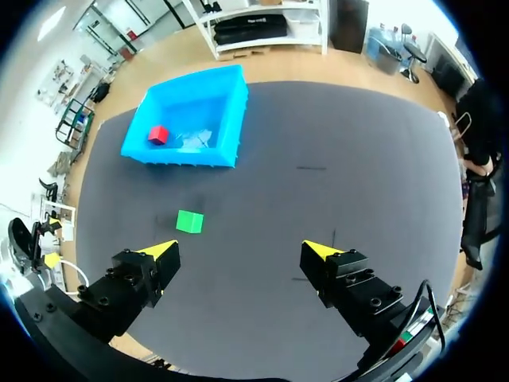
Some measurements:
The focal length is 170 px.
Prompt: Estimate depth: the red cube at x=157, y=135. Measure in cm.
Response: Around 29.1 cm.

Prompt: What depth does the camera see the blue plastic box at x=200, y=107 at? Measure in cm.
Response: Its depth is about 31.7 cm.

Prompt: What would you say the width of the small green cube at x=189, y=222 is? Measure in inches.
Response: I'd estimate 1.5 in.

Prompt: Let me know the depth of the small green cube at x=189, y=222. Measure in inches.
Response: The depth is 9.3 in.

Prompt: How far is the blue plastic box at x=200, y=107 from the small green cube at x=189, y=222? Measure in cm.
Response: The distance is about 23.3 cm.

